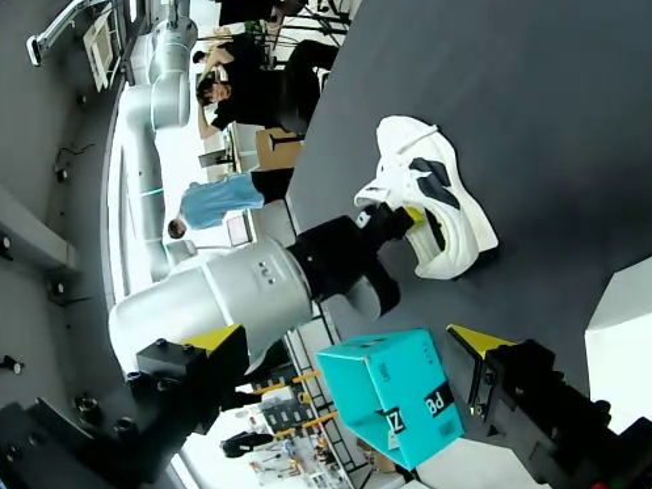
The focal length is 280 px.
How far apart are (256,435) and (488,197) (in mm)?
2711

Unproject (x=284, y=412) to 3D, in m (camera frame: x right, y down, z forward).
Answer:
(-0.465, 1.762, 2.503)

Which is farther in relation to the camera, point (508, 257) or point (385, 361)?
point (385, 361)

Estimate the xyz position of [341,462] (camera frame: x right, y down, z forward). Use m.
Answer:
(0.114, 2.373, 2.320)

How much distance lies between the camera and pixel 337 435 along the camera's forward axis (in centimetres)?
300.8

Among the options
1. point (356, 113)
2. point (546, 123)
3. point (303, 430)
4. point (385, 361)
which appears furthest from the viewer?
point (303, 430)

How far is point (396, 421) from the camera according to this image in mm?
444

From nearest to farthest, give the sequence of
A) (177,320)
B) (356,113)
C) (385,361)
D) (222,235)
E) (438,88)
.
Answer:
(177,320) → (438,88) → (385,361) → (356,113) → (222,235)

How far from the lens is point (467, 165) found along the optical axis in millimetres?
357

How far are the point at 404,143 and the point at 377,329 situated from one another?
534mm

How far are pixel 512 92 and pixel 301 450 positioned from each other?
3748 mm

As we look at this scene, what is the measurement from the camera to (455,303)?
44.5 centimetres

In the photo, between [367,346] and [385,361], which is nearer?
[385,361]

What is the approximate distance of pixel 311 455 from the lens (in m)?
2.726

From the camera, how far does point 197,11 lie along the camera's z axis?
287.8 centimetres

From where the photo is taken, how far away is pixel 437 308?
19.44 inches

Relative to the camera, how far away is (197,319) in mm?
205

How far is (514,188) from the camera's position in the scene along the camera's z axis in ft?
0.959

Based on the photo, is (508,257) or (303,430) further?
(303,430)

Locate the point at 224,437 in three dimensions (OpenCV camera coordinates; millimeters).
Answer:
(-1252, 2332, 2586)

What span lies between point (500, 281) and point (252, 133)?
3941 mm

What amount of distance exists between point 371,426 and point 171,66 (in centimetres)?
114.6

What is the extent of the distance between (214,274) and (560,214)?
1.229ft
